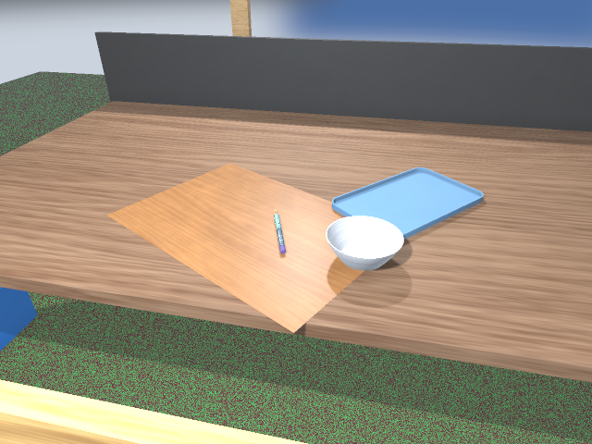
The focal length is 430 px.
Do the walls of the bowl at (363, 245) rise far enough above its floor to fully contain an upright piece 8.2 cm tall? No
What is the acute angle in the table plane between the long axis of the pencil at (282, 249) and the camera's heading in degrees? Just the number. 7
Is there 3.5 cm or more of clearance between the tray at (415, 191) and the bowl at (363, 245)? No
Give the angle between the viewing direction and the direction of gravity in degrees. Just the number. 58
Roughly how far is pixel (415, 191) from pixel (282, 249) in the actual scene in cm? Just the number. 36.3
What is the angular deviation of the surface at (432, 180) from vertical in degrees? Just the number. 88
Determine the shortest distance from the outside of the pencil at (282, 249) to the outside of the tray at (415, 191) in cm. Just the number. 11.3
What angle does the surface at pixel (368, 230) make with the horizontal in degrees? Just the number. 58
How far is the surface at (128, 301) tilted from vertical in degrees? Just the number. 0
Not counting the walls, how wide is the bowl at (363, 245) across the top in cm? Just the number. 12.4
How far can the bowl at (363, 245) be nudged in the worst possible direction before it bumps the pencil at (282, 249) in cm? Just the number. 7.7
